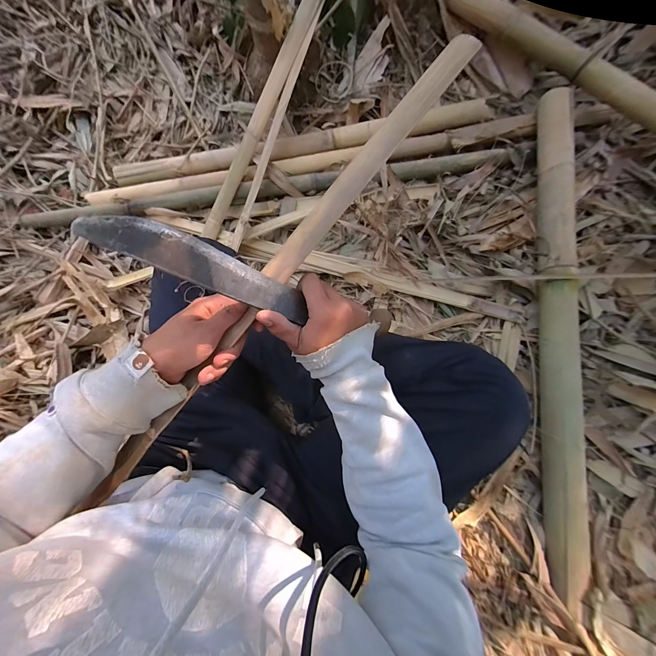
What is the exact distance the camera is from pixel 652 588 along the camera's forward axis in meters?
0.464

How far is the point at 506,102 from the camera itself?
744mm

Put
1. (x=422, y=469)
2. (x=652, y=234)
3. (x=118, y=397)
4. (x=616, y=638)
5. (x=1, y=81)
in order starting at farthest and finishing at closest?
(x=1, y=81) > (x=652, y=234) > (x=616, y=638) > (x=422, y=469) > (x=118, y=397)

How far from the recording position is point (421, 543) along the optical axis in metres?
0.306

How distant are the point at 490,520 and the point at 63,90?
1.503 meters

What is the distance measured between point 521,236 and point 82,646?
0.845m

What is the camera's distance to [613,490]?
0.528m

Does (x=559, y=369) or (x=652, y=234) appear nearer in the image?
(x=559, y=369)

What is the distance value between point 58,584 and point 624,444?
833 millimetres

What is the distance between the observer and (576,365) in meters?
0.521

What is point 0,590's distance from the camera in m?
0.176

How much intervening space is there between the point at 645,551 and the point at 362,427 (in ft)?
1.813

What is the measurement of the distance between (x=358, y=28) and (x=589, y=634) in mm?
1276

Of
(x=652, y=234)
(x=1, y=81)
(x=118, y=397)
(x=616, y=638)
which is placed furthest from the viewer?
(x=1, y=81)

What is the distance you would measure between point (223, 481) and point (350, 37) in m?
0.988

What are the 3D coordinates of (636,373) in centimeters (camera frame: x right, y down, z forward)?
(58.7, 8.6, 56.6)

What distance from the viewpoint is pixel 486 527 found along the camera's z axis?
52.2 cm

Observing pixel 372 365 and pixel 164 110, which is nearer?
pixel 372 365

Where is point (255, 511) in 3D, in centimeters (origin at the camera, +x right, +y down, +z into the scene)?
(-8.3, 20.9, 33.7)

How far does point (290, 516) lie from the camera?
0.385m

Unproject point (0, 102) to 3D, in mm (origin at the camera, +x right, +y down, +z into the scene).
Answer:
(-891, -615, 810)

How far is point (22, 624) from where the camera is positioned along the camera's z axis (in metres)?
0.159

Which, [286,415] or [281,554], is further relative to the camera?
[286,415]
